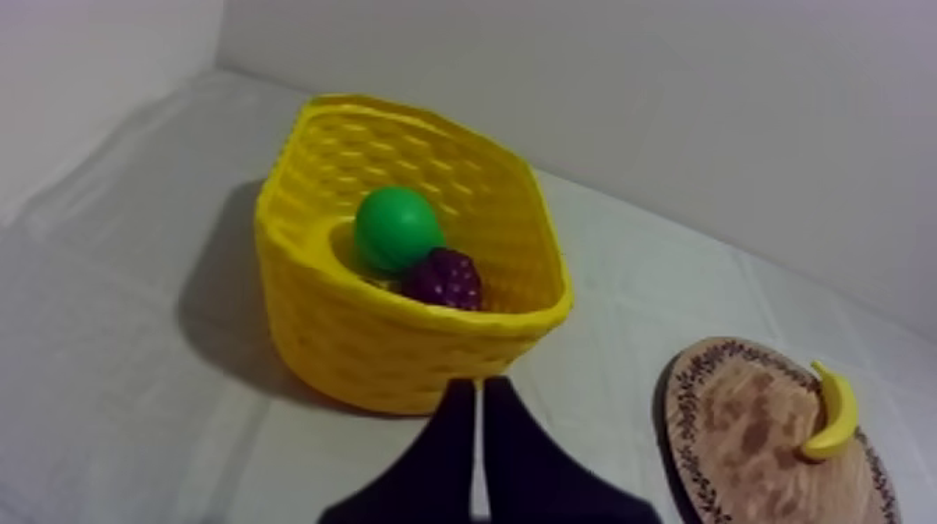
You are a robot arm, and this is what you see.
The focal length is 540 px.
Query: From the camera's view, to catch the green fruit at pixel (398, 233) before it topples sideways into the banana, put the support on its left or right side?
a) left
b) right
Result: b
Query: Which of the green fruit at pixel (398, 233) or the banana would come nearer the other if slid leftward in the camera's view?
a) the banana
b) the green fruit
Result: a
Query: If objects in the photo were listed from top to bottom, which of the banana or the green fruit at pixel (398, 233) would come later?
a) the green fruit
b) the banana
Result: b
